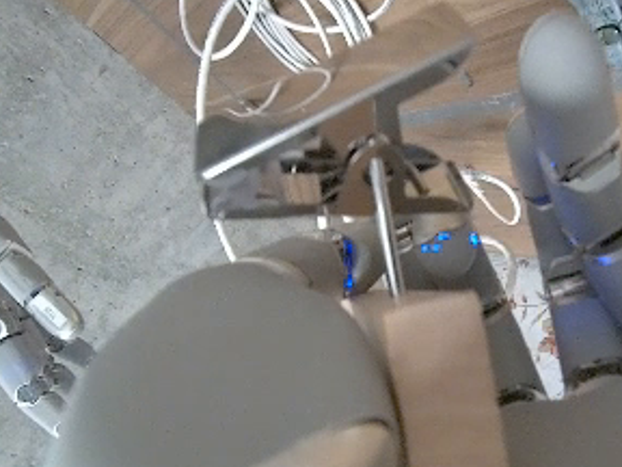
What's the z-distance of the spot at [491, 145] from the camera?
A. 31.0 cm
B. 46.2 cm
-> B.
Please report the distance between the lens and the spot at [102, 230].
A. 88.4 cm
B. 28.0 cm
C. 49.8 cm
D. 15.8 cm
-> A.
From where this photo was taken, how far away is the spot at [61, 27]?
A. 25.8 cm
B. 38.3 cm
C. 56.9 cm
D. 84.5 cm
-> D.
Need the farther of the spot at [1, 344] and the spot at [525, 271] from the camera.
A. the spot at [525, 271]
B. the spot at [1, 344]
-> A.
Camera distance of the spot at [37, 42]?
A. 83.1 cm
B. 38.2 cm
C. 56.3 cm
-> A.
